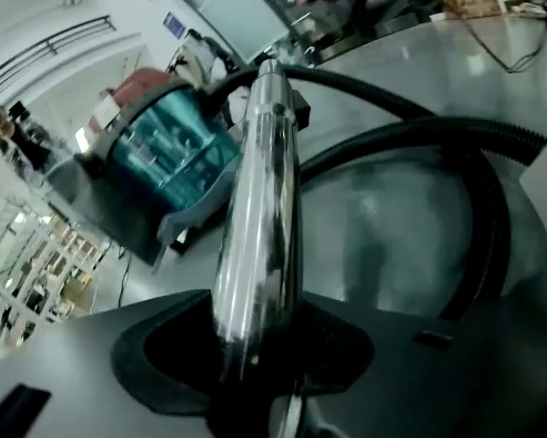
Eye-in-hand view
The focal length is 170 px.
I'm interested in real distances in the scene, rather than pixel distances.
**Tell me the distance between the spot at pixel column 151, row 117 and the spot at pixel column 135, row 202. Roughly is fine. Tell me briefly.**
Looks like 25 centimeters.

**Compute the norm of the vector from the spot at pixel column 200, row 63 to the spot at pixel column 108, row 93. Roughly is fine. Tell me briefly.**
Straight line: 237 centimeters.

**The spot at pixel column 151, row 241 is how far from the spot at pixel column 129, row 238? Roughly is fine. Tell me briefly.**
Roughly 6 centimeters.

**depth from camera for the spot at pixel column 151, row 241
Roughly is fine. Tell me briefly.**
It's 38 centimeters away.

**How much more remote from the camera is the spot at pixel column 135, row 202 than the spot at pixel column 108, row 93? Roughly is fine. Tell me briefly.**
16 centimeters, approximately.

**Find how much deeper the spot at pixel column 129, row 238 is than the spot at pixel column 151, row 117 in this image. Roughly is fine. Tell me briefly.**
Roughly 9 centimeters.

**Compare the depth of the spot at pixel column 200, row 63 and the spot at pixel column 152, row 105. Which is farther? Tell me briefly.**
The spot at pixel column 200, row 63 is farther.

